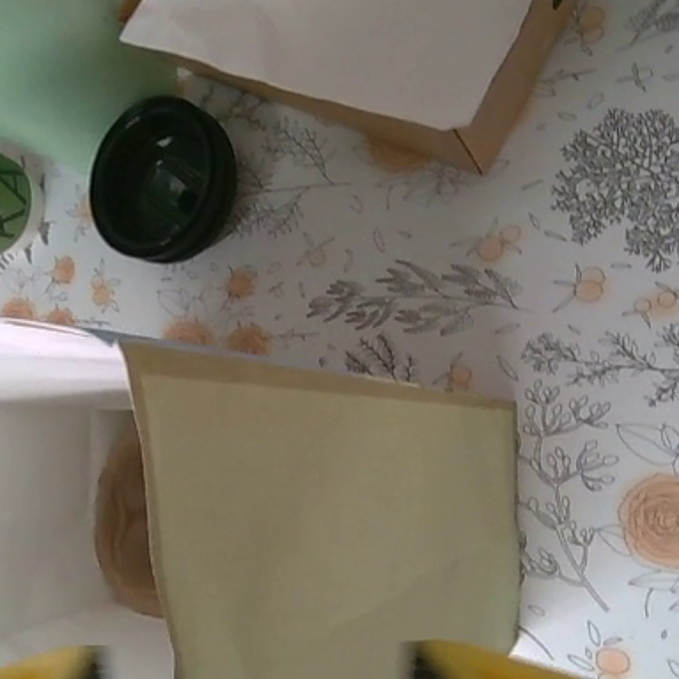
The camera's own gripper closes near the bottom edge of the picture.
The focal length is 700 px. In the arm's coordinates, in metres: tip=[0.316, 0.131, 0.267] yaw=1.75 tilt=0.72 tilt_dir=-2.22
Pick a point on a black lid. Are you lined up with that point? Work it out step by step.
Black lid: pixel (163, 172)
Where the gripper would land if it went straight down: (538, 516)
Gap right in the image ≈ -0.189 m
Gap up in the image ≈ 0.195 m
Image right, in the arm's axes = (cos(yaw), sin(yaw)) = (cos(1.75), sin(1.75)) = (-0.178, 0.984)
Image up, in the arm's axes = (-sin(yaw), cos(yaw)) = (-0.984, -0.178)
Move = gap right × image right + gap up × image up = -0.189 × (-0.178, 0.984) + 0.195 × (-0.984, -0.178) = (-0.158, -0.221) m
Goal = tip + move = (0.316, 0.131) + (-0.158, -0.221) = (0.158, -0.090) m
Distance to move = √((-0.158)² + (-0.221)²) = 0.272 m
Lined up (within 0.02 m)? 0.272 ≥ 0.02, so no
